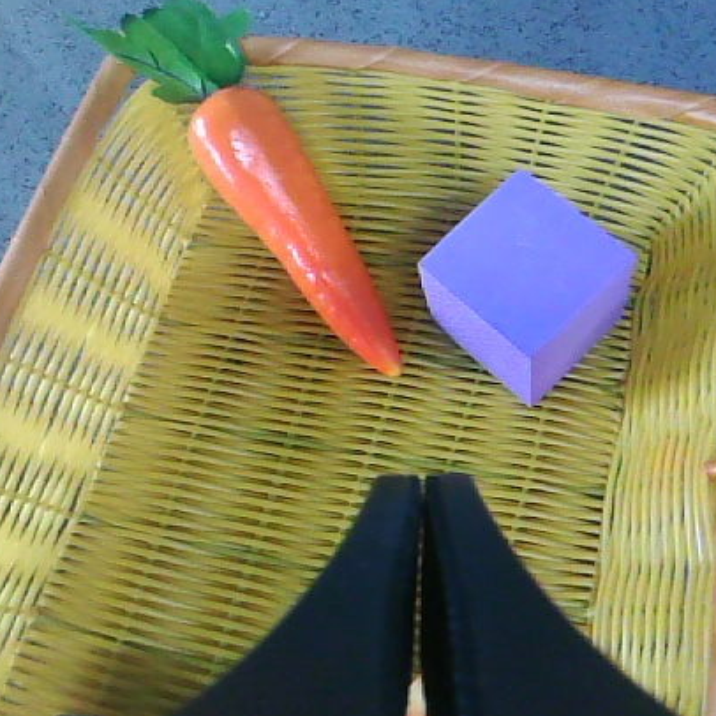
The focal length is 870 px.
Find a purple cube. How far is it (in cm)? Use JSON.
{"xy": [531, 283], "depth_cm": 32.8}
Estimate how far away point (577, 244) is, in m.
0.332
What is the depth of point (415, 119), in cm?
38.5
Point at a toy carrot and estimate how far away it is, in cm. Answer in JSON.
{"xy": [290, 216], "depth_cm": 36.6}
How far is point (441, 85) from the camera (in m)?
0.371
